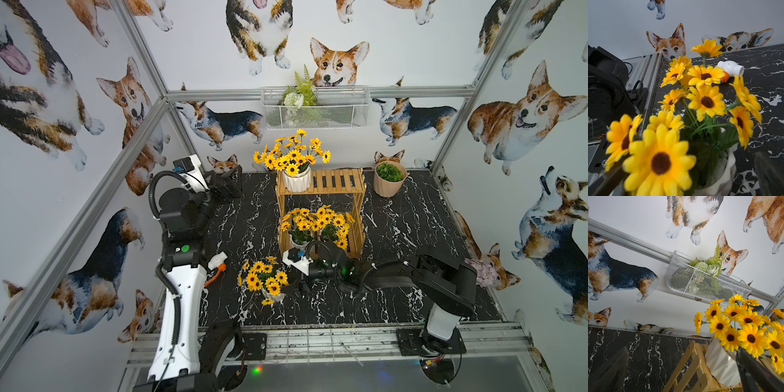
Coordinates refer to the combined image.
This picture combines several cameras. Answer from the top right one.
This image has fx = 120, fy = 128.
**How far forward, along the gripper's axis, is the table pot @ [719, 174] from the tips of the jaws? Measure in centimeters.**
It's 1.6 centimeters.

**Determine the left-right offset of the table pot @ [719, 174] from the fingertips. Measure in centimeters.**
2.4 centimeters right, roughly.

